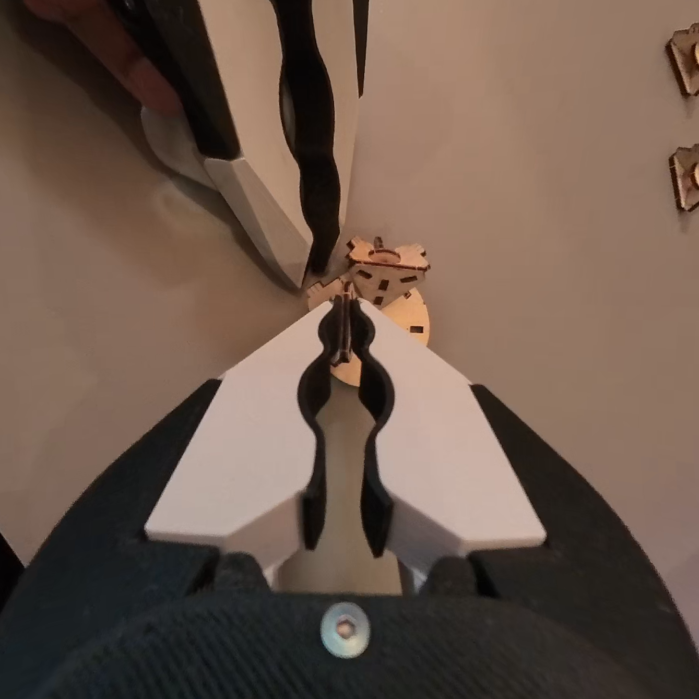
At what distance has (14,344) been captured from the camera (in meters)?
0.161

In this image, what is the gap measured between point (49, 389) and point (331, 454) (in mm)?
117

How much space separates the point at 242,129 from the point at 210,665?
0.112 metres

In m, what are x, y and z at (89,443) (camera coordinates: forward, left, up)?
(0.169, 0.104, -0.037)

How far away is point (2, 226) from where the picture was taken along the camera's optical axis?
0.514ft

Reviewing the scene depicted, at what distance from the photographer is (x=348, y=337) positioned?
0.137 meters

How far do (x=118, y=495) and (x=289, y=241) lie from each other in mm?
97

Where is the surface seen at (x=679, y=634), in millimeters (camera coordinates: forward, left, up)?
(54, -42, -36)

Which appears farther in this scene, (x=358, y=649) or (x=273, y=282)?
(x=273, y=282)

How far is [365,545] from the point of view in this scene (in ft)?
0.644

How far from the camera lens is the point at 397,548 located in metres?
0.075

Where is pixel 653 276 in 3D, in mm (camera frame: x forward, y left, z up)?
(218, -158, 39)

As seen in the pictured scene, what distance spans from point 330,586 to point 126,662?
0.537 feet

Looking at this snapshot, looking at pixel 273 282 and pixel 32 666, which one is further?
pixel 273 282

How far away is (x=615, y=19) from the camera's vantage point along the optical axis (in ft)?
0.664

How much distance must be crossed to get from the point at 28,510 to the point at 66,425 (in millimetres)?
35

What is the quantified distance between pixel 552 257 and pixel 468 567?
0.183 meters

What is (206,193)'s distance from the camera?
17.1 cm

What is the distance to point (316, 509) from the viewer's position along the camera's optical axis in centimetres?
7.4

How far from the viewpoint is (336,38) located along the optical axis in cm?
12.9
